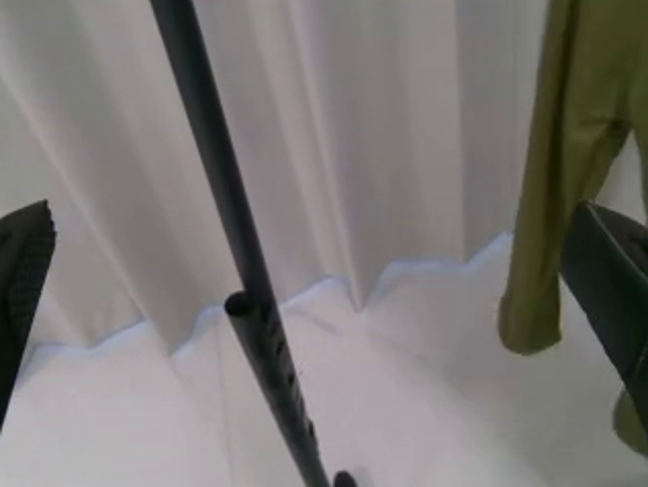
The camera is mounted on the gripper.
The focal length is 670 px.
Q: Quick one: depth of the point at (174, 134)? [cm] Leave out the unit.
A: 107.7
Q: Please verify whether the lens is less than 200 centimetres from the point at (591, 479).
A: Yes
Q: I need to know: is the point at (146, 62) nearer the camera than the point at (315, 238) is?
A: Yes
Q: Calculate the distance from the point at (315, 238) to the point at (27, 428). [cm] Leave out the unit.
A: 69.2
